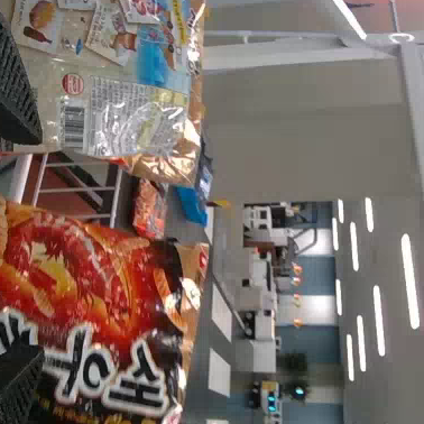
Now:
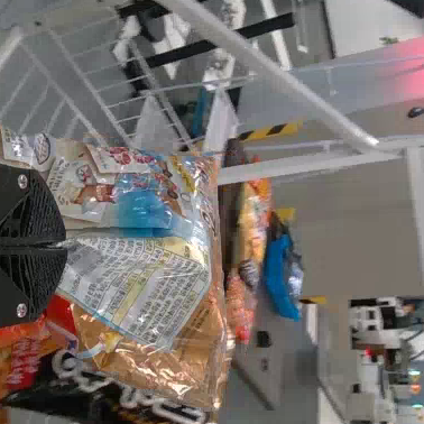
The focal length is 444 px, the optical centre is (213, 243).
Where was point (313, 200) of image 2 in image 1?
[226, 97]
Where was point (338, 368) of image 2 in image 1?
[231, 265]
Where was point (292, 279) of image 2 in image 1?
[202, 183]
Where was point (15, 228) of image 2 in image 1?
moved
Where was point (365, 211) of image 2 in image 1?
[278, 113]
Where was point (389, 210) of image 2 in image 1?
[302, 114]
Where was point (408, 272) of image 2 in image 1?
[312, 177]
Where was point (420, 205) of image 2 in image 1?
[420, 123]
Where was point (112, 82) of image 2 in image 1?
out of view
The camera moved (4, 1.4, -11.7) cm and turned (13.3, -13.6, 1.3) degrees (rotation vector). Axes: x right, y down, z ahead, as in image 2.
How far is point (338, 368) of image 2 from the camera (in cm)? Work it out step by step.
Same point in image 1: (231, 265)
Lens distortion: small
Without the rotation = (231, 265) rotated by (-13.3, 13.6, -1.3) degrees = (345, 373)
Parallax in x = 345 - 338 = 7 px, too small to triangulate
Depth by eye ~ 605.6 cm
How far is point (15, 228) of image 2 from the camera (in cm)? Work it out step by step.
Same point in image 1: it moved, so can't triangulate
Depth by eye ~ 15.0 cm
